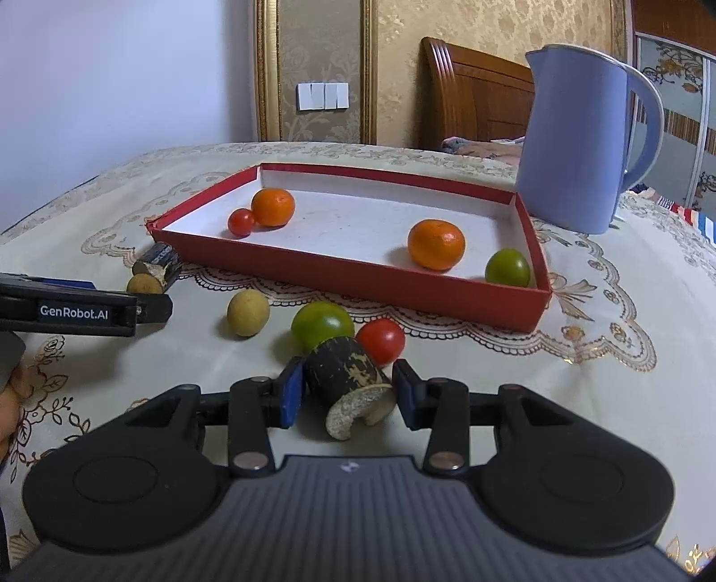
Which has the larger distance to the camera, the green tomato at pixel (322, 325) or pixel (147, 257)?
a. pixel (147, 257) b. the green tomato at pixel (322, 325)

a. pixel (147, 257)

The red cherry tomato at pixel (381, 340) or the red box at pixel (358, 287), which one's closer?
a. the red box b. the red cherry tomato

b. the red cherry tomato

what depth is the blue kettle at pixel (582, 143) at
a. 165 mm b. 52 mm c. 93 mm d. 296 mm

d. 296 mm

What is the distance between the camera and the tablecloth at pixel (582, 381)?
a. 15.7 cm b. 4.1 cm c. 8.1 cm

a. 15.7 cm

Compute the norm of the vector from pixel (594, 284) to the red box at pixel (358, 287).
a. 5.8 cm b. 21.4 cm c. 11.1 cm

b. 21.4 cm

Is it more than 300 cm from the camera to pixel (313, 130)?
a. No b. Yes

a. No

